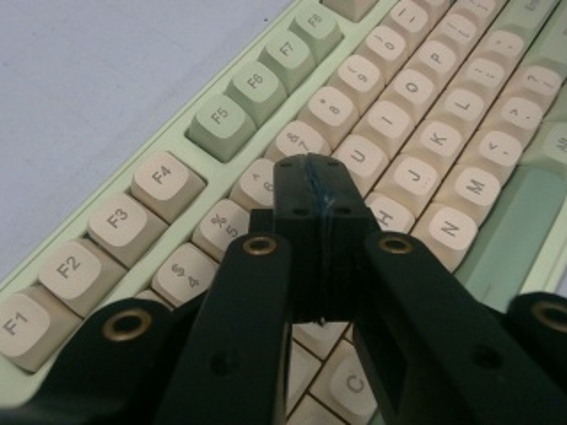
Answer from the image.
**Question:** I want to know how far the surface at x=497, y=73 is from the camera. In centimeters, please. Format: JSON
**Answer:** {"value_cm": 14.8}

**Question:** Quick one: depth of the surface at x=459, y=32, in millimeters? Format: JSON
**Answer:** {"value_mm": 156}

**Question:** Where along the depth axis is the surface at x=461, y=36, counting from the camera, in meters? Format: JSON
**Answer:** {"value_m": 0.155}

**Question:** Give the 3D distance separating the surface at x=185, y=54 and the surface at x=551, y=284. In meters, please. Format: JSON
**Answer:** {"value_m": 0.186}

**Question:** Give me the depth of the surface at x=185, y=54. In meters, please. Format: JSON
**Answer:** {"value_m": 0.195}

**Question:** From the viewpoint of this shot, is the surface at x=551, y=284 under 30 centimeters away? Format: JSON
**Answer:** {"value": true}

